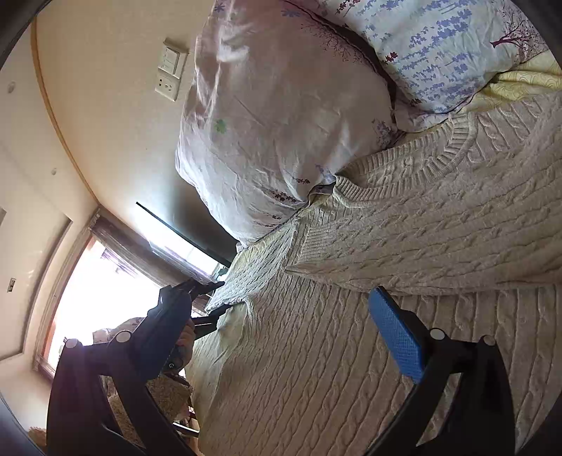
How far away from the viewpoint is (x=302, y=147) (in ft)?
0.883

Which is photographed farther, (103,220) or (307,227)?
(103,220)

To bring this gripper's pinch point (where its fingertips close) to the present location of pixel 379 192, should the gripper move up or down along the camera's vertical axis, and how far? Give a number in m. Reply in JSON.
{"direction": "up", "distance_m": 0.075}

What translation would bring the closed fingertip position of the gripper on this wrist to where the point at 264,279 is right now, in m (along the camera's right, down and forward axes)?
(-0.029, 0.052, 0.229)

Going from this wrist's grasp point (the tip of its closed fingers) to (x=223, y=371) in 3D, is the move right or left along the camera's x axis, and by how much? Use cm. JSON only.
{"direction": "left", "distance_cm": 8.8}

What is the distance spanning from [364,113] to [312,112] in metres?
0.063

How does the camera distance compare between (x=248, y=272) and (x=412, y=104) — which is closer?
(x=412, y=104)

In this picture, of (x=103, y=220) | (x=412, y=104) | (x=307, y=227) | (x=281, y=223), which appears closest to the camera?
(x=412, y=104)

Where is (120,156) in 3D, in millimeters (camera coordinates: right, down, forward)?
(-788, -348, 807)

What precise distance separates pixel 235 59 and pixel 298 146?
150mm

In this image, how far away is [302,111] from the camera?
9.29 inches

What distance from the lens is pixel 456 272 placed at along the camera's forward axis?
0.304 ft

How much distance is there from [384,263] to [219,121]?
0.276 meters

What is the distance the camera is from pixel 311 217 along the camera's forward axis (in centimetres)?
33.7

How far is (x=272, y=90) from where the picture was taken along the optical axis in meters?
0.225

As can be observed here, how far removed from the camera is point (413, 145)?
20.1 cm

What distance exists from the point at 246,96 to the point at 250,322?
1.025ft

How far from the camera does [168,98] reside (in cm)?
44.0

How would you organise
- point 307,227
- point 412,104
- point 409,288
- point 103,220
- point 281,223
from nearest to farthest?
point 409,288, point 412,104, point 307,227, point 281,223, point 103,220

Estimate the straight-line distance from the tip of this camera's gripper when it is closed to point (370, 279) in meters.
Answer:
0.076

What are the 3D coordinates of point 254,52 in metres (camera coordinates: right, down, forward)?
(-0.032, -0.214, 0.198)

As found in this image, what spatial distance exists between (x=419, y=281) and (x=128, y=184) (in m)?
1.412

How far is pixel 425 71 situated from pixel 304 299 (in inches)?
11.49

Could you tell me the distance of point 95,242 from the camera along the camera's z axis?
2.257 m

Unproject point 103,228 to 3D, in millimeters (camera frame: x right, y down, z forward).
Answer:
(-2486, 6, 2277)

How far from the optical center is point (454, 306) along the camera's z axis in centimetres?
8.6

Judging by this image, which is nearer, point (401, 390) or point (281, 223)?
point (401, 390)
